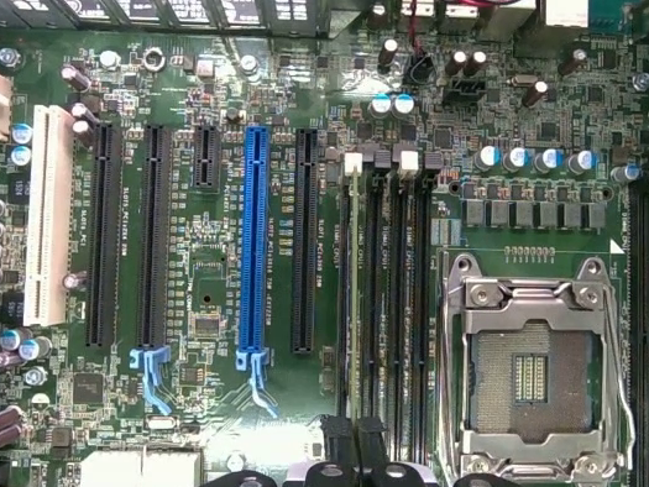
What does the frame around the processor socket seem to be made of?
It seems to be made of silvery metal.
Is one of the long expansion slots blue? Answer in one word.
Yes
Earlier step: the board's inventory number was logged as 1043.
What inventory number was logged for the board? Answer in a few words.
Inventory number 1043
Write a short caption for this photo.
Gripper above a green computer motherboard
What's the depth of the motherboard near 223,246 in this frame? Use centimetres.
20.5
